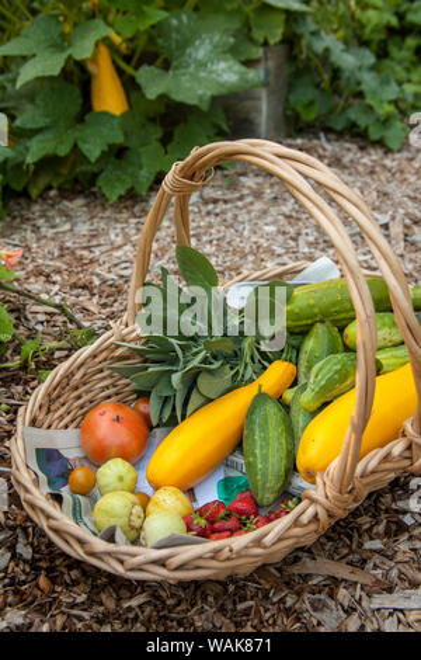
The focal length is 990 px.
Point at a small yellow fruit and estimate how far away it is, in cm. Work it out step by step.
Location: (169, 502)
Edge pixels: (149, 500), (190, 503)
Size in pixels = √((190 - 149)² + (503 - 500)²) = 41 px
Physical size ≈ 4.2 cm
Distance from the camera = focal length × physical size / size in pixels = 990 × 4.2 / 41 = 101.4 cm
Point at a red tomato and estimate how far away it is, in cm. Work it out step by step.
Location: (114, 433)
Edge pixels: (80, 434), (148, 433)
Size in pixels = √((148 - 80)² + (434 - 433)²) = 68 px
Physical size ≈ 7.5 cm
Distance from the camera = focal length × physical size / size in pixels = 990 × 7.5 / 68 = 109.2 cm
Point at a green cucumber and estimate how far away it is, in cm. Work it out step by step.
Location: (267, 448)
Edge pixels: (265, 393), (267, 506)
Size in pixels = √((267 - 265)² + (506 - 393)²) = 113 px
Physical size ≈ 11.8 cm
Distance from the camera = focal length × physical size / size in pixels = 990 × 11.8 / 113 = 103.4 cm
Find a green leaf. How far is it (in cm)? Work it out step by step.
Location: (195, 62)
Edge pixels: (143, 65), (261, 80)
Size in pixels = √((261 - 143)² + (80 - 65)²) = 119 px
Physical size ≈ 21.5 cm
Distance from the camera = focal length × physical size / size in pixels = 990 × 21.5 / 119 = 178.9 cm
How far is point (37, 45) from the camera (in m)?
1.719
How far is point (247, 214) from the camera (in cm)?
181.1
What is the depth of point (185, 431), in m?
1.083
